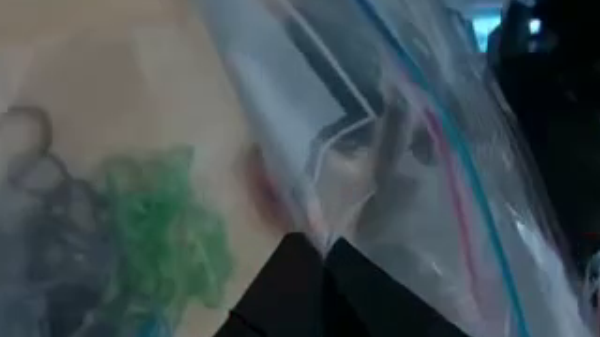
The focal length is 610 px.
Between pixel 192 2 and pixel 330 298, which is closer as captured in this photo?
pixel 330 298

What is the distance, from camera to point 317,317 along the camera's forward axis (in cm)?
7.7

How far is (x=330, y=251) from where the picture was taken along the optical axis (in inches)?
3.67

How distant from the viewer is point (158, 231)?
0.349 meters

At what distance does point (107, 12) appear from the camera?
305 mm

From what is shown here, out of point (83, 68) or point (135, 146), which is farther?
point (135, 146)

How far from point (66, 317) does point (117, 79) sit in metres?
0.123

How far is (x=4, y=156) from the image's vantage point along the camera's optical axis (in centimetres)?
25.3

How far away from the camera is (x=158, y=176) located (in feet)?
1.141

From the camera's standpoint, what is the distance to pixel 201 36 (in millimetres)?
381

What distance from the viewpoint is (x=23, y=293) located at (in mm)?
264

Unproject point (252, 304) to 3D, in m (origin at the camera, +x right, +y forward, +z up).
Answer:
(-0.006, 0.074, -0.016)

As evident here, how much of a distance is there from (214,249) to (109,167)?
0.376ft

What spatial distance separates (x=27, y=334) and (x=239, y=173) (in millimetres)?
194

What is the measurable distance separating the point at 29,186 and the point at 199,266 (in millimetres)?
146

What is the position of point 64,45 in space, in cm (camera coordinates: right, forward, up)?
(-11.2, 28.0, 5.9)

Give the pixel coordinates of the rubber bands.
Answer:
[98,263]

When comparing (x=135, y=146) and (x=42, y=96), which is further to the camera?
(x=135, y=146)
